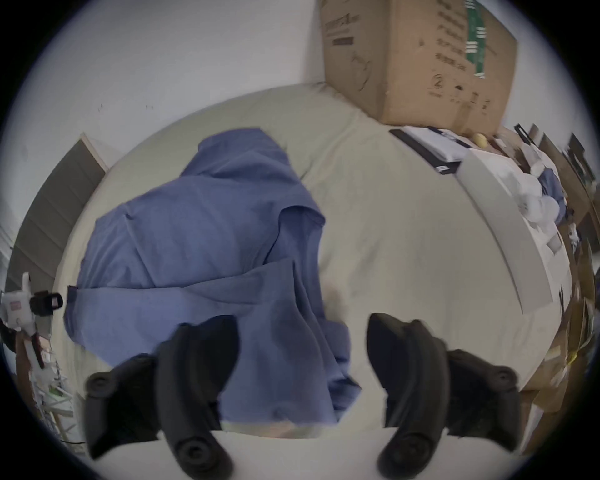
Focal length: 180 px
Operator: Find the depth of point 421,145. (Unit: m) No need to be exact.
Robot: 0.27 meters.
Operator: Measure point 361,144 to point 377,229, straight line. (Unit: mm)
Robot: 190 millimeters.
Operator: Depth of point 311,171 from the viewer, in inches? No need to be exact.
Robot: 10 inches.
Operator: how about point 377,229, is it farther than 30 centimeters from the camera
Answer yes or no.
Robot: No.
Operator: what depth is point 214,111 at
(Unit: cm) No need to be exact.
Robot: 55 centimeters.
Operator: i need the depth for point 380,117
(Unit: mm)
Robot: 332 millimeters.
